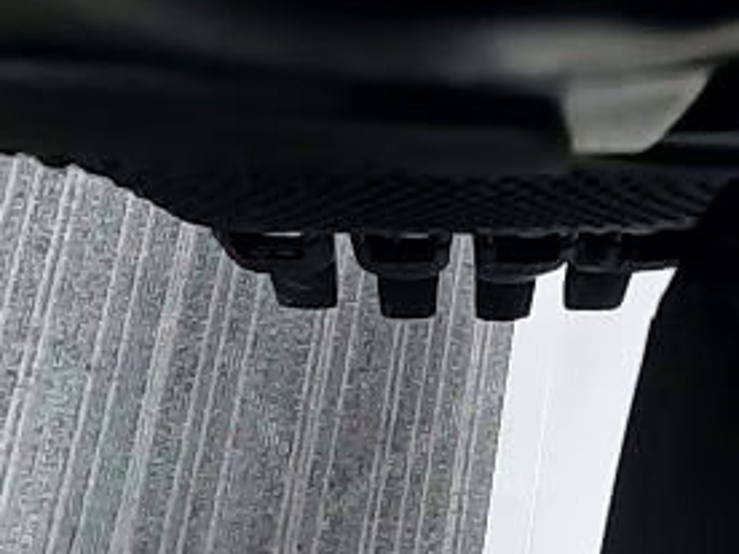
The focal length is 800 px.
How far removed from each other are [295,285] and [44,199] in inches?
21.80

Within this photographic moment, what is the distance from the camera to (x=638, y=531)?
58 millimetres

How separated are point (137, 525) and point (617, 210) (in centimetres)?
57.8

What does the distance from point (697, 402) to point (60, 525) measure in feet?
1.962

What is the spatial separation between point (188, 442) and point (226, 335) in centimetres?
8.8

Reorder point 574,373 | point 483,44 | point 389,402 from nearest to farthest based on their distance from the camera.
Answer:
point 483,44 < point 574,373 < point 389,402

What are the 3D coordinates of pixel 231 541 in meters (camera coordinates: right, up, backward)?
(-0.104, -0.198, -0.588)

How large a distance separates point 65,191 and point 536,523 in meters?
0.428

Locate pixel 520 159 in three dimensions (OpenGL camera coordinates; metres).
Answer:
(0.011, 0.009, -0.061)

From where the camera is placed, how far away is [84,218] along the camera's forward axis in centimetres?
64.0

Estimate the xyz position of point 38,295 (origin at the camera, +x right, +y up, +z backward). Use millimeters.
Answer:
(-240, -17, -618)

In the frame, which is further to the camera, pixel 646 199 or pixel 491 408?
pixel 491 408

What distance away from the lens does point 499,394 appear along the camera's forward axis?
666 millimetres

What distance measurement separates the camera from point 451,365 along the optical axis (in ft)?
2.179

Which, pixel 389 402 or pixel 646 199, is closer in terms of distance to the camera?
pixel 646 199

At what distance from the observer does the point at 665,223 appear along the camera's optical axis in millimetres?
70

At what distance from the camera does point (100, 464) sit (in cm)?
59.0

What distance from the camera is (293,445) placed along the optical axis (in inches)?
24.36

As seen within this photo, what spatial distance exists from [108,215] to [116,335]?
9.2 cm

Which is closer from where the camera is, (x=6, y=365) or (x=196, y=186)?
(x=196, y=186)

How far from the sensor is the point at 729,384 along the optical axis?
0.051 metres

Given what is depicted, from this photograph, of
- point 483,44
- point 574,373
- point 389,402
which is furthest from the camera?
point 389,402

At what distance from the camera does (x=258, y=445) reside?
0.614 meters
